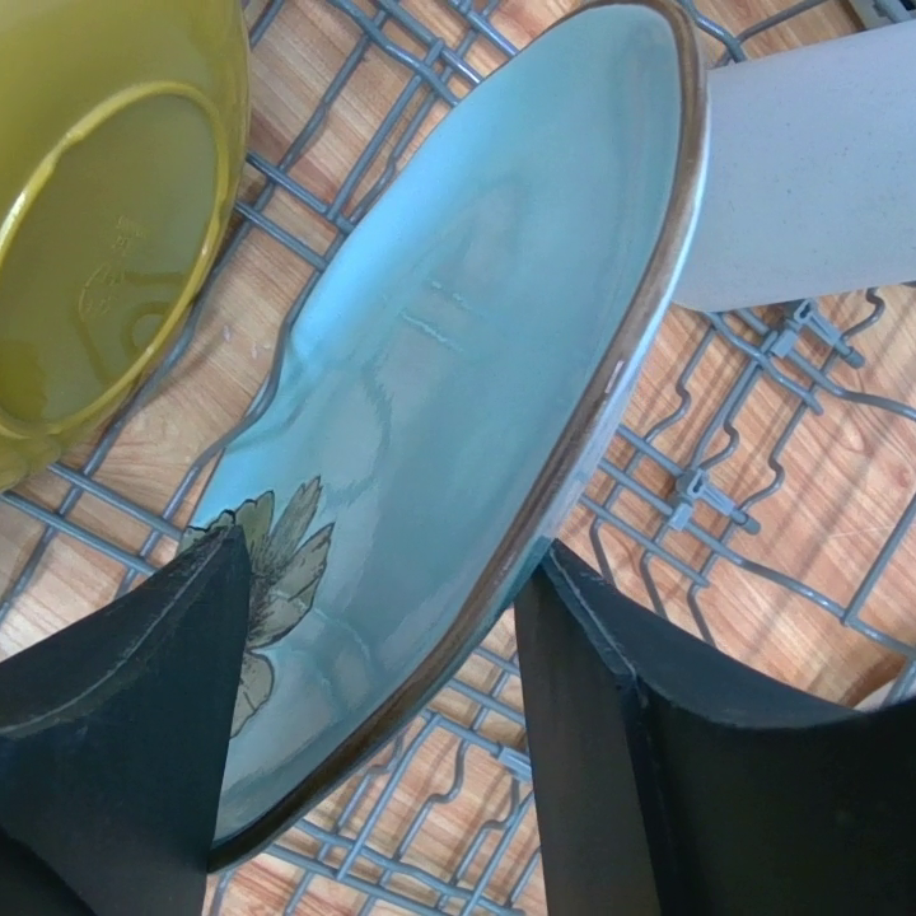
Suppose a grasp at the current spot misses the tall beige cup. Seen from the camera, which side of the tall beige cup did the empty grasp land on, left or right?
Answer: left
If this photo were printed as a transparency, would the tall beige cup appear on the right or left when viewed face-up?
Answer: right
